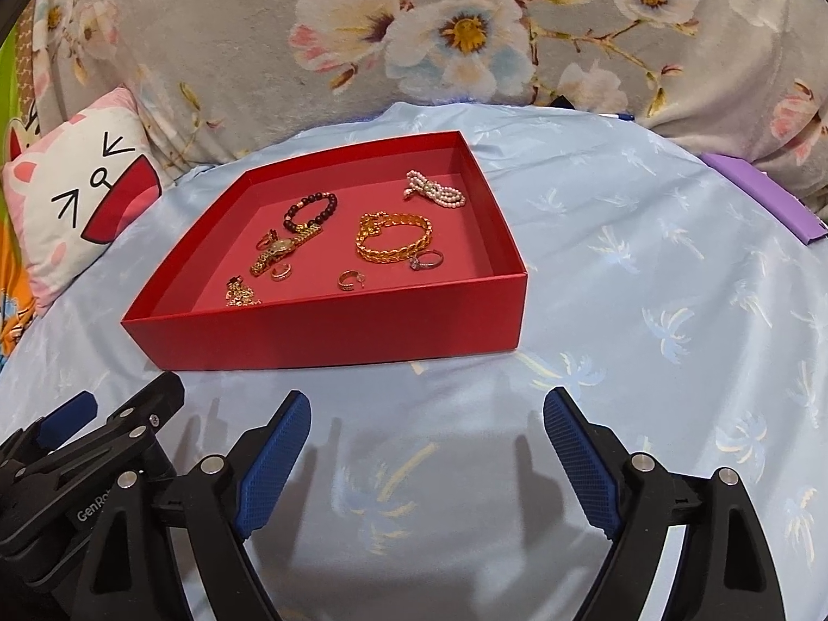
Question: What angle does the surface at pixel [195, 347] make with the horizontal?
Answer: About 90°

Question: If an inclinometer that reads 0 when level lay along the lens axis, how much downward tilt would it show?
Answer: About 44°

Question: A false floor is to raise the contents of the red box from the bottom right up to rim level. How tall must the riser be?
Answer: About 5 cm

